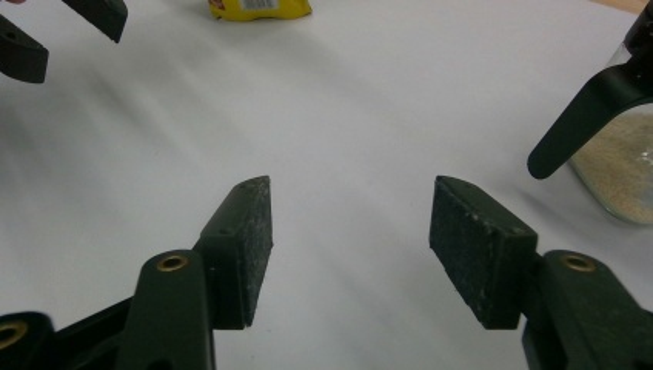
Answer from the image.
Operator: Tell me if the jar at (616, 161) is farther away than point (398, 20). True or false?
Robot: False.
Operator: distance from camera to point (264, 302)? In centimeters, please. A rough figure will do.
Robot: 17cm.
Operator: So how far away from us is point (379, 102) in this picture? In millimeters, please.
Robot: 236mm.
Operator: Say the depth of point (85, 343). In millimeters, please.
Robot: 62mm.
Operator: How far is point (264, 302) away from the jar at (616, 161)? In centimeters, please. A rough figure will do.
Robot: 21cm.
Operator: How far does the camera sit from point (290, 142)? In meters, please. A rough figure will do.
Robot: 0.23m.
